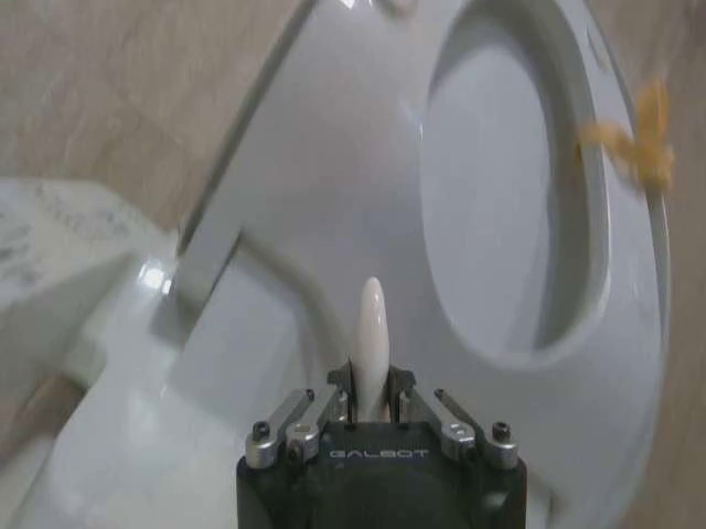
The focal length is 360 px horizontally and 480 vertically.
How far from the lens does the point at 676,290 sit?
63.8 centimetres

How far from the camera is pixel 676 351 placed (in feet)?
1.964

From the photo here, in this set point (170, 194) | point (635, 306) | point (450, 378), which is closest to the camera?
point (450, 378)

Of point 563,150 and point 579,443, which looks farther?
point 563,150

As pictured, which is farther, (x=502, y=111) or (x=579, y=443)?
(x=502, y=111)

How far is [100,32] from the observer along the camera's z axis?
437 millimetres

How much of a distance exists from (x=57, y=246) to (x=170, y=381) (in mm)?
86

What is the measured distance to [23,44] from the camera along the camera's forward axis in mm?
408

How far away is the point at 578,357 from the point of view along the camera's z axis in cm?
28.9

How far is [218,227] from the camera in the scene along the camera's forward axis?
0.226m

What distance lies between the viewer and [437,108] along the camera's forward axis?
32.5cm

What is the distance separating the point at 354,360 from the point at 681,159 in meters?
0.911

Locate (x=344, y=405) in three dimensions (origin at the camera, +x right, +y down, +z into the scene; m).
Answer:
(-0.004, 0.046, 0.163)

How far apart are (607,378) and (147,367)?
35.1 centimetres

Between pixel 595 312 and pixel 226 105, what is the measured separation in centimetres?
47.6

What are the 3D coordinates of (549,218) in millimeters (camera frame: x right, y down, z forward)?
(214, -42, 389)

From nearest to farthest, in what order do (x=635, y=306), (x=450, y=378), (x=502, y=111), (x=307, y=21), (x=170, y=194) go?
(x=307, y=21), (x=450, y=378), (x=635, y=306), (x=502, y=111), (x=170, y=194)

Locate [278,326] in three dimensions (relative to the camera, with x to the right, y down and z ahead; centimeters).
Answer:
(-5.1, 2.9, 24.3)

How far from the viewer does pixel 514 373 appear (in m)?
0.264

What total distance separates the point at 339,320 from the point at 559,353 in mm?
184

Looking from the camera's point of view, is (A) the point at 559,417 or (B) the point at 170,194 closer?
(A) the point at 559,417

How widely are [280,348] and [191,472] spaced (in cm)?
7.5

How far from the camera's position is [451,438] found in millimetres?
118
